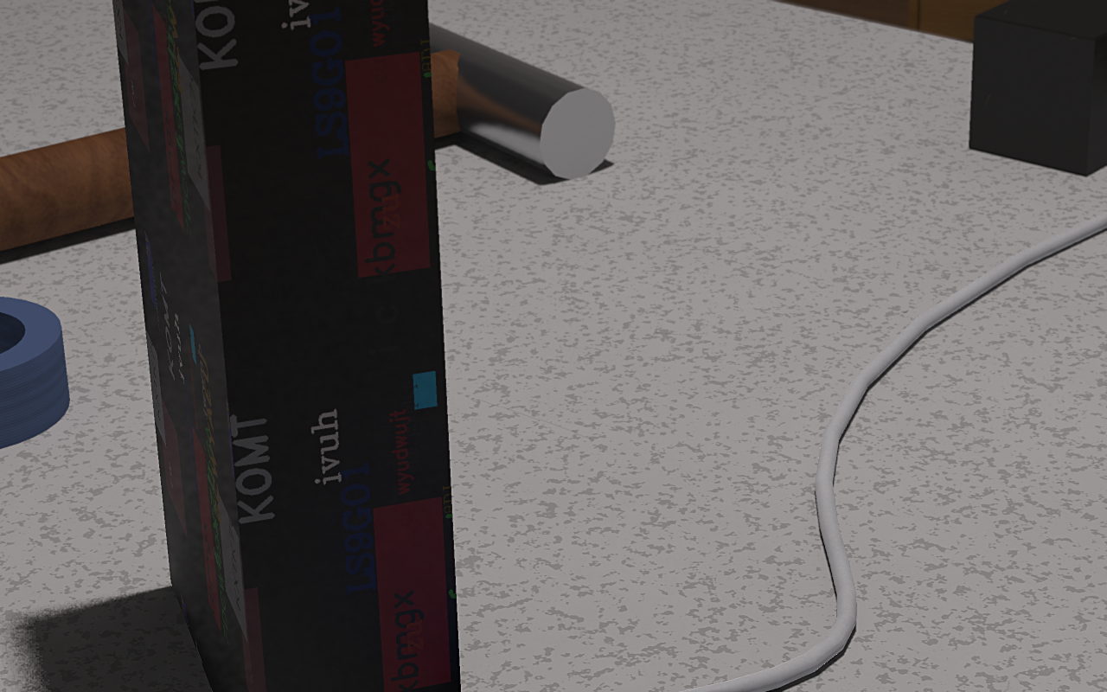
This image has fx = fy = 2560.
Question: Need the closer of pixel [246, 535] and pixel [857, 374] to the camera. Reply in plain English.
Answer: Pixel [246, 535] and pixel [857, 374] differ in depth, and the closer of them is pixel [246, 535].

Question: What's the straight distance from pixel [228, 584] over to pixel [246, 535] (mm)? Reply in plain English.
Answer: Taking depth into account, pixel [228, 584] and pixel [246, 535] are 24 millimetres apart.

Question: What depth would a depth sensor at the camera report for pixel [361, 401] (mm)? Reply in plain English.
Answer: Seen from the camera, pixel [361, 401] lies at a depth of 420 millimetres.

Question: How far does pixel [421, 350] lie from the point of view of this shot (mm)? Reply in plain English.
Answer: The camera is separated from pixel [421, 350] by 419 millimetres.

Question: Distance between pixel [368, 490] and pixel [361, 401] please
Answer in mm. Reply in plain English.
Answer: The Euclidean distance from pixel [368, 490] to pixel [361, 401] measures 16 millimetres.

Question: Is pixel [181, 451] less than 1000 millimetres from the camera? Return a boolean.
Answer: true

